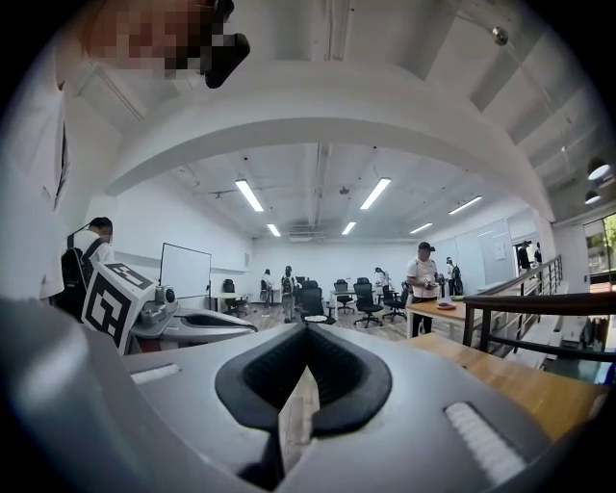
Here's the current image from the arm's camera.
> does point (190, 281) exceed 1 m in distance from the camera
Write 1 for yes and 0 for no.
1
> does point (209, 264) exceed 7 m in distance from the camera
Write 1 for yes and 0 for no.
0
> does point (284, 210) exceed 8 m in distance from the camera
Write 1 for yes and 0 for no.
0
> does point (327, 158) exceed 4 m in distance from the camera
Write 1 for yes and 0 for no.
0
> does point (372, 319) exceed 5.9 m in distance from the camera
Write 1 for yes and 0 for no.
0
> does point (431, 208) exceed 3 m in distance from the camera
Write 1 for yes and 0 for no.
1
